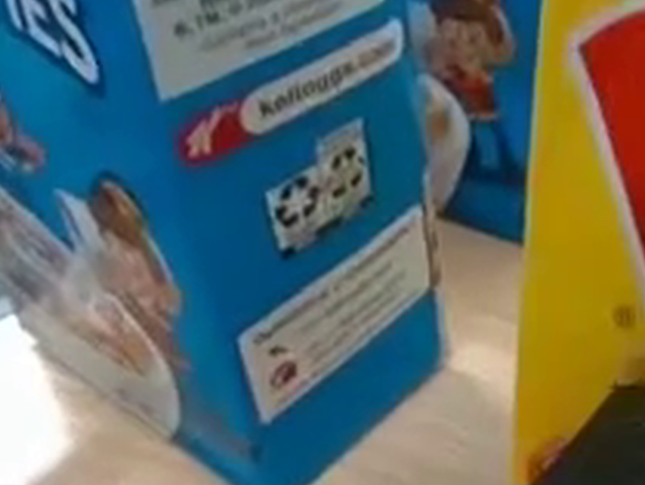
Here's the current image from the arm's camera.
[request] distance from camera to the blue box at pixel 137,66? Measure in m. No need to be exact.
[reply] 0.12 metres
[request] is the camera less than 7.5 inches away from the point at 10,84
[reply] yes
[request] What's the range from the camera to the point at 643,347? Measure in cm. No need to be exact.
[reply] 10 centimetres
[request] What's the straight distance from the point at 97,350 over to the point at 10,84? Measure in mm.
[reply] 51 millimetres
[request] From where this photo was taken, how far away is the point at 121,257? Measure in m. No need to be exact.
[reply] 0.15 metres
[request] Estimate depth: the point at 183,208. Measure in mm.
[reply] 127 millimetres
